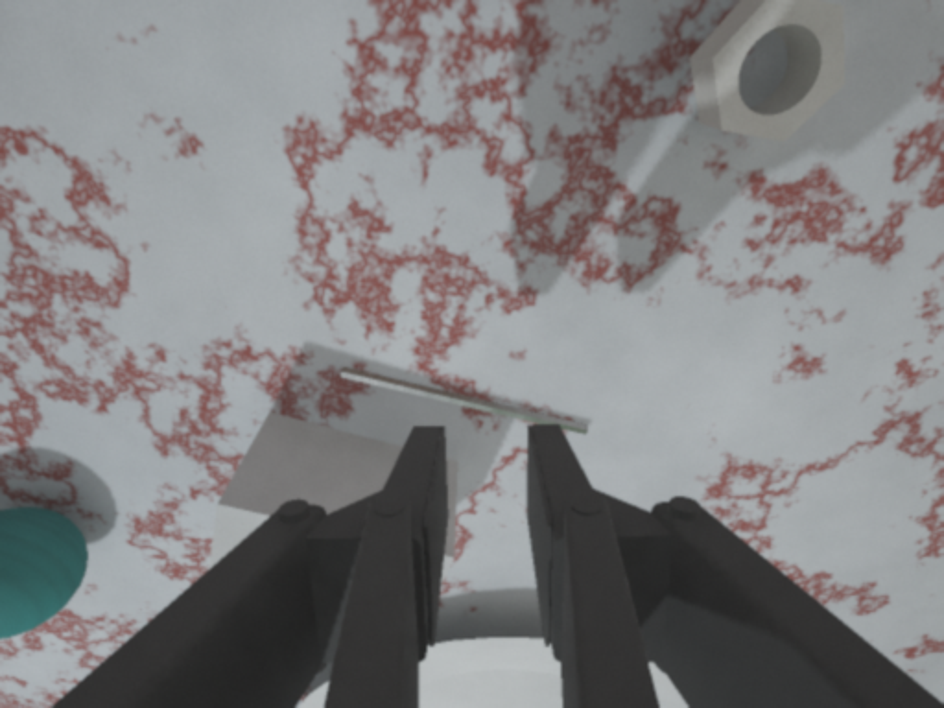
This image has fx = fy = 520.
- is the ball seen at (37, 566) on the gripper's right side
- No.
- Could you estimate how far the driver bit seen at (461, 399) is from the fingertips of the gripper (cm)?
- Right now, the driver bit seen at (461, 399) is 4.7 centimeters from the gripper tips.
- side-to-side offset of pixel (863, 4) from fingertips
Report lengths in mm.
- The sideways correction needed to align the end effector with pixel (863, 4) is 83 millimeters to the right.
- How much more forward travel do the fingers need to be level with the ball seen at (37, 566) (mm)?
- Along where the gripper points, the separation between its tips and the ball seen at (37, 566) is 32 millimeters.
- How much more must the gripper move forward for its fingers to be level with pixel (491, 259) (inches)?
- The approach depth from the fingertips to pixel (491, 259) is about 1.5 inches.
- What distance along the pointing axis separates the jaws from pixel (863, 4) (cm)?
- The axial distance from the jaws to pixel (863, 4) is 2.4 centimeters.
